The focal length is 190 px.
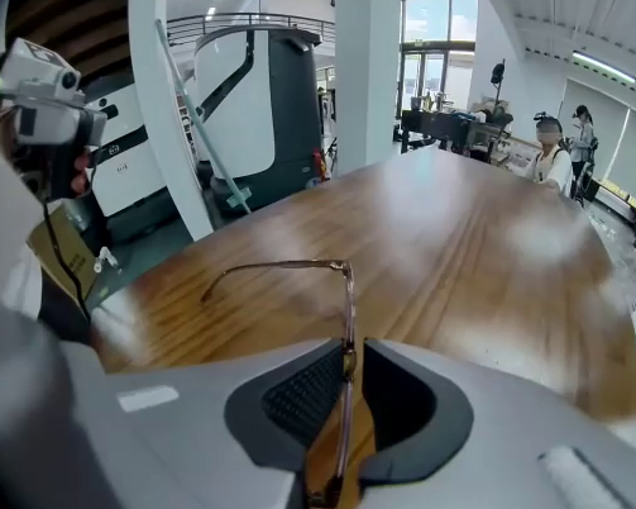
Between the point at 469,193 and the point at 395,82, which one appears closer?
the point at 469,193

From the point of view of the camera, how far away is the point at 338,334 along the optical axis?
0.154 metres

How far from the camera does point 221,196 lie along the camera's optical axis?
43.37 inches

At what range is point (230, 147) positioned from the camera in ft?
3.067

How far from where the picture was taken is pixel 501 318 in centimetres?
12.9

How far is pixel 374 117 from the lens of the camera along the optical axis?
0.741m

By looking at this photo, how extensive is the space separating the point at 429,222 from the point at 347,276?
16.2 centimetres

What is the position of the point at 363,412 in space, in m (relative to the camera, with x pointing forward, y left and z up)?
(0.116, -0.029, -0.117)

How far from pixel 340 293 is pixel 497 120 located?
2.744 metres

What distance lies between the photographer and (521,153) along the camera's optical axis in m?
2.510

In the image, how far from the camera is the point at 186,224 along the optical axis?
766 mm

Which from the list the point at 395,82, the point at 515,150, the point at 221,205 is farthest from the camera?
the point at 515,150

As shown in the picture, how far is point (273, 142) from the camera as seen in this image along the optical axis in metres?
0.997

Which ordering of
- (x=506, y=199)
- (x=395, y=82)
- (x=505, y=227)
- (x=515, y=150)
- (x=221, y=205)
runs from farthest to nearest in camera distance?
1. (x=515, y=150)
2. (x=221, y=205)
3. (x=395, y=82)
4. (x=506, y=199)
5. (x=505, y=227)

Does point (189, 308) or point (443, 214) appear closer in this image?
point (189, 308)

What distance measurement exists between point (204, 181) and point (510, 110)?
5987 millimetres

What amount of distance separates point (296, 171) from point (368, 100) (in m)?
0.612

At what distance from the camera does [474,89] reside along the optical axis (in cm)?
271.6

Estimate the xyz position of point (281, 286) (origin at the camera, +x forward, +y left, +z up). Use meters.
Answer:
(0.200, 0.038, -0.033)

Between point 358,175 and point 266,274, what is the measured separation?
1.009 ft

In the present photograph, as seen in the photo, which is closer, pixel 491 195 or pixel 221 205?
pixel 491 195

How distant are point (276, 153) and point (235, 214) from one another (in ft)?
1.478

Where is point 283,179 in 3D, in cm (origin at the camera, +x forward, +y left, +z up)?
(114.6, 22.1, 46.2)
